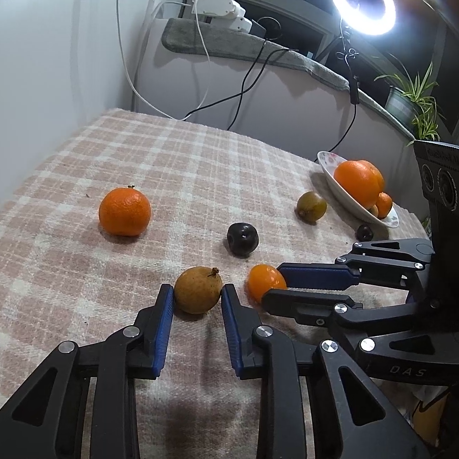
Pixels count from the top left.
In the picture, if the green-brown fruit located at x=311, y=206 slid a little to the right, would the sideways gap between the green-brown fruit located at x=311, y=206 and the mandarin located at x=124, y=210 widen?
Yes.

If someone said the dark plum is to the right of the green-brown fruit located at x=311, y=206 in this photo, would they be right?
No.

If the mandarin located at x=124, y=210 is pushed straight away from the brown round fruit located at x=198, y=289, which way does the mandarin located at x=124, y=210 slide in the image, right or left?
Left.

